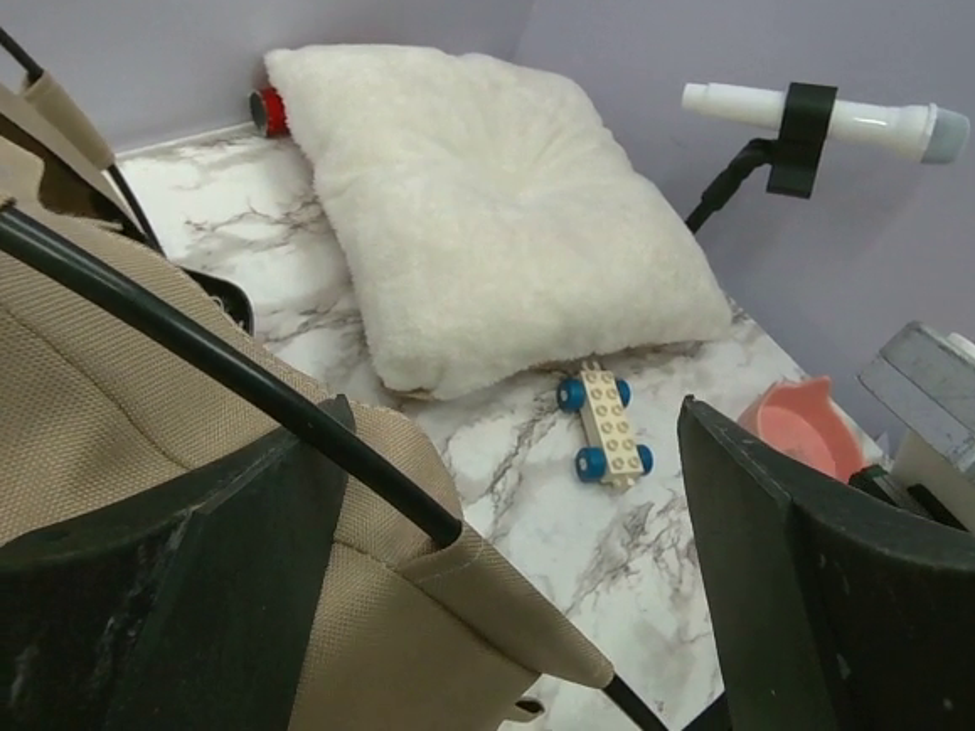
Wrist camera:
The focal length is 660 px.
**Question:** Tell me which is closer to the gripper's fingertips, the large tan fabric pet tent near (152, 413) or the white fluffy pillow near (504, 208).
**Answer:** the large tan fabric pet tent

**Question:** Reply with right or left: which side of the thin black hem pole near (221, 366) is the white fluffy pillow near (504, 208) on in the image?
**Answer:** right

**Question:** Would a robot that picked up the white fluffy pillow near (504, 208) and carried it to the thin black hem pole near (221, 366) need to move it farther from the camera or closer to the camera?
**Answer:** closer

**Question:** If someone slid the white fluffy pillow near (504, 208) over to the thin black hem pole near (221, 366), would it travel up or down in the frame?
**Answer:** down

